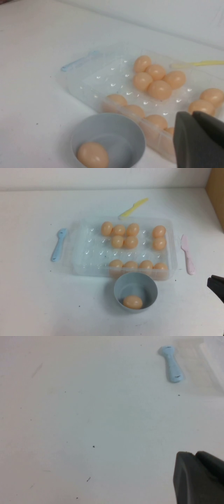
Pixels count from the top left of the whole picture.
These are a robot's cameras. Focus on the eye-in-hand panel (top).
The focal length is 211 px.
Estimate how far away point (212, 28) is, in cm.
64.3
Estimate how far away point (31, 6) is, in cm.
101.8
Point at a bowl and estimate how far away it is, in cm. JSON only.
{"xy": [105, 119], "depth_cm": 39.4}
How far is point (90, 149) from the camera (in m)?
0.335
